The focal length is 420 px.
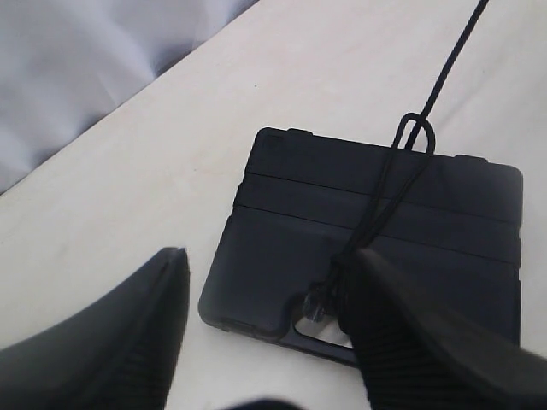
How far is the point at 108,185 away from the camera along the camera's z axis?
1.722 ft

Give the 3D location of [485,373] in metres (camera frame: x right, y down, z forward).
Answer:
(0.034, 0.030, 0.068)

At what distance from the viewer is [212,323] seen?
382mm

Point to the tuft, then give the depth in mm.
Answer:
(316, 302), 357 mm

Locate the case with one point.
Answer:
(291, 223)

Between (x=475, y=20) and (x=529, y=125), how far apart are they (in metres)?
0.166

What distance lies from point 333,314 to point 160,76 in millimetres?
411

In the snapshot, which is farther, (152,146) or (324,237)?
(152,146)

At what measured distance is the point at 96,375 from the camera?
6.8 cm

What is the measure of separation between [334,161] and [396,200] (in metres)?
0.074

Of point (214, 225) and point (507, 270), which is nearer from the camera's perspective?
point (507, 270)

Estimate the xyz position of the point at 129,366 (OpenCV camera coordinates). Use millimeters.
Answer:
(-27, 34, 80)

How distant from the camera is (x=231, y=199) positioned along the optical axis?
1.622 ft

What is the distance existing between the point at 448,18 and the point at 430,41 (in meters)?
0.049

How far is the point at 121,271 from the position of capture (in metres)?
0.471

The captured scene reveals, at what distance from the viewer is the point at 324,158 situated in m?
0.438

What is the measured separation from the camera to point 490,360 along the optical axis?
7.2 centimetres

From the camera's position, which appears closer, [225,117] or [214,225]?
[214,225]

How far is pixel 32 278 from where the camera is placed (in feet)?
1.576
